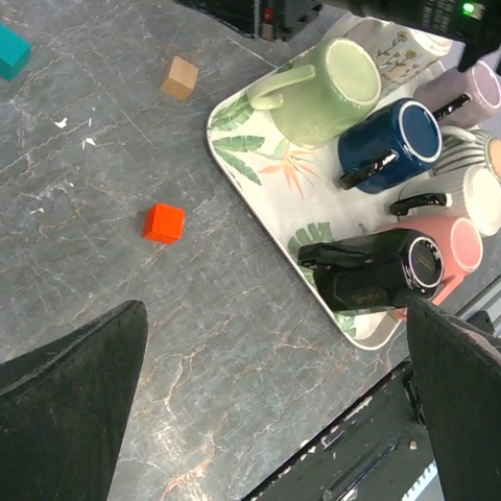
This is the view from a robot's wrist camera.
Want the orange cube at (x=164, y=224) farther from the image centre? Push it from which side, right or left? Right
If the photo were flipped upside down, which of the orange cube at (x=164, y=224) or the mug at (x=317, y=96) would end up nearer the top edge? The orange cube
Which way, right or left, should a helper shove the orange cube at (x=164, y=224), as seen by the camera, so the gap between it and the gripper shrinks? Right
A stop to keep the wooden block at (x=180, y=82) from being shoved away by the gripper should go on which side of the wooden block at (x=180, y=82), right or left, in the camera's view? Left
For someone standing opposite the camera and facing it, is the wooden block at (x=180, y=82) to their right or left of the mug at (x=317, y=96)? Right
